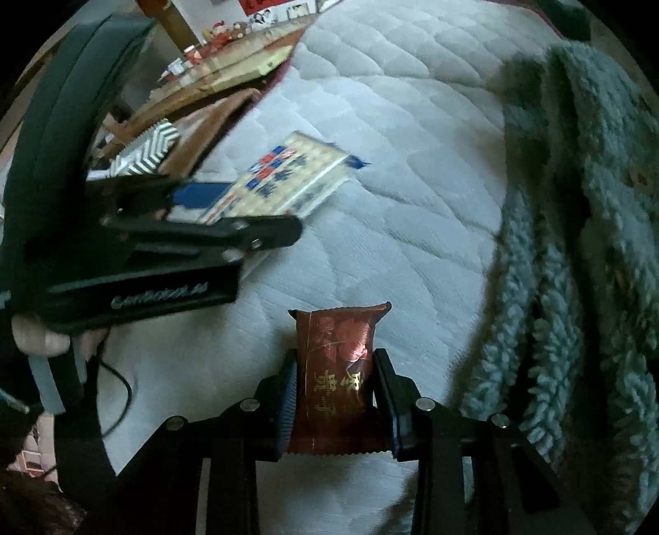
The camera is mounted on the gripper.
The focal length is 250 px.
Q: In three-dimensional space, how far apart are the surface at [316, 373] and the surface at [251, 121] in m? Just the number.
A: 0.344
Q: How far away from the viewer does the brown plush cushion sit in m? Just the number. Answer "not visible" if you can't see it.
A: not visible
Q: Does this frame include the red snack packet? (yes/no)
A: yes
